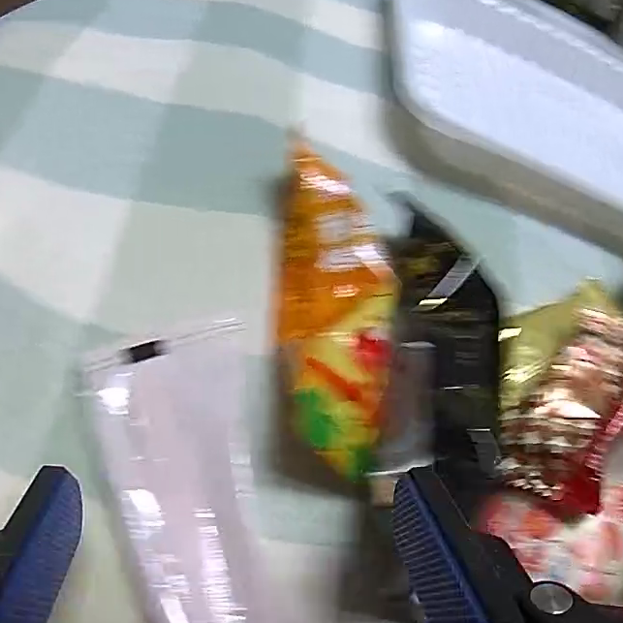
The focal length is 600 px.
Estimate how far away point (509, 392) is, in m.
0.165
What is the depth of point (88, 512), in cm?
13.8
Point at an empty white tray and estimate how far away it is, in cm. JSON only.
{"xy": [534, 111], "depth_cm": 30.0}
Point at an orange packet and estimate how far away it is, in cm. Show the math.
Position in the image: (330, 295)
Edges: (275, 308), (394, 316)
Size in the image = √((394 - 275)² + (316 - 308)²) = 119 px
Actual size ≈ 3.4 cm
Depth = focal length × actual size / size in the image = 600 × 3.4 / 119 = 17.1 cm
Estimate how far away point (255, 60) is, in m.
0.255
